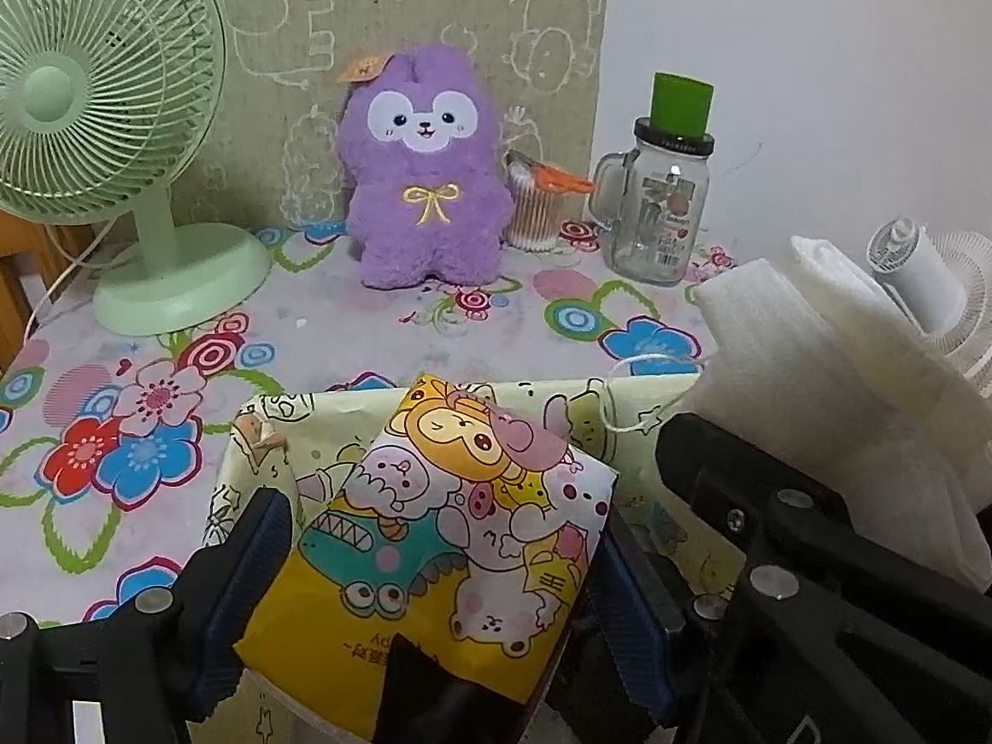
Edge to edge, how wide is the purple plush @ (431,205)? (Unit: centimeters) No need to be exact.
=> 12 centimeters or so.
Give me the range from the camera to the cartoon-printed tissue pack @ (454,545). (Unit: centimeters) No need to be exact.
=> The cartoon-printed tissue pack @ (454,545) sits about 9 centimeters away.
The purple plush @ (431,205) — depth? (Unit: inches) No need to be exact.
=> That's 16 inches.
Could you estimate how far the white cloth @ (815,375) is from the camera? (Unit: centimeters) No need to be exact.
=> Somewhere near 8 centimeters.
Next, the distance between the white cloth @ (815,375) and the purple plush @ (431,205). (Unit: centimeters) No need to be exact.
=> Best guess: 35 centimeters.
